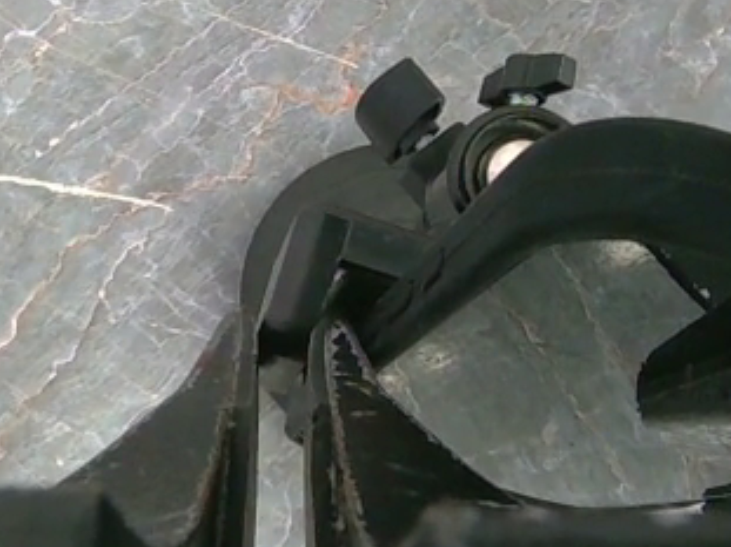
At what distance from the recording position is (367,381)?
10.9cm

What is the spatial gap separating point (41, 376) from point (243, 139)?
0.111 m

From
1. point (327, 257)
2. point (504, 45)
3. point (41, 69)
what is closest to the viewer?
point (327, 257)

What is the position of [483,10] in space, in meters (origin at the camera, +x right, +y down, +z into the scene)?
(0.045, -0.102, 0.357)

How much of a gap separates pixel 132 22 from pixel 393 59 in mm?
100

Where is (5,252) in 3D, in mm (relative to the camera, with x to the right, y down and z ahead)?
(-129, -7, 320)

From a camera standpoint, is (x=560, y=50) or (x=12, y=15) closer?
(x=12, y=15)

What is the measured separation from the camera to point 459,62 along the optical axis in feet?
1.154

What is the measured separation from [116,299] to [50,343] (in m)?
0.027

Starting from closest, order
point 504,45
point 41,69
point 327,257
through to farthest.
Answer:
point 327,257 < point 41,69 < point 504,45

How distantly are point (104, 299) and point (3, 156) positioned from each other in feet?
0.215

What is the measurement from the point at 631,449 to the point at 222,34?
0.694ft

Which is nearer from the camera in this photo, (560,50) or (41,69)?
(41,69)

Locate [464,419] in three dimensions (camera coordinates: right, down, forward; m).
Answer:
(0.034, 0.050, 0.330)

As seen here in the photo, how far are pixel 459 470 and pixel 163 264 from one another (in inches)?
10.05

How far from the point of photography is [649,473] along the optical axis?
334 mm

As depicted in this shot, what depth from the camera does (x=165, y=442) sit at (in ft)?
0.292

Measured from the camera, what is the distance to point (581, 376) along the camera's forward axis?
33.7 cm

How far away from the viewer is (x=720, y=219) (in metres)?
0.083

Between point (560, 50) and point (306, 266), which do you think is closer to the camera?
point (306, 266)

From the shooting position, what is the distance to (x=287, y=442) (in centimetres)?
9.0

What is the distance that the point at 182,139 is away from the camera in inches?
13.15

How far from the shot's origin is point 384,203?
1.030ft
